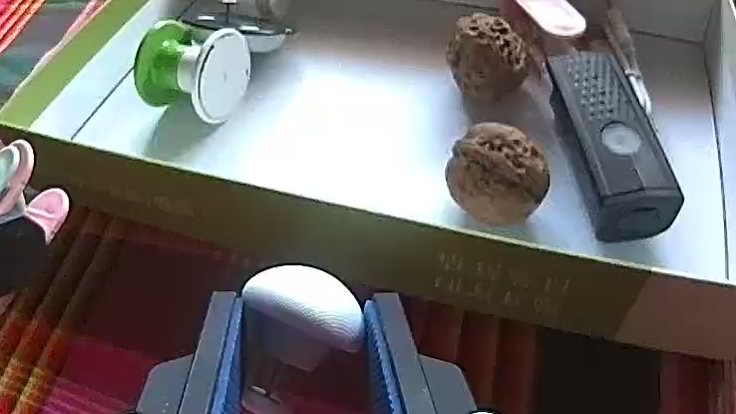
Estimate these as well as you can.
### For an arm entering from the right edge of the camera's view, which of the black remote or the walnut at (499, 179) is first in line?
the black remote

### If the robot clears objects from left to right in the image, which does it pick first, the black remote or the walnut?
the walnut

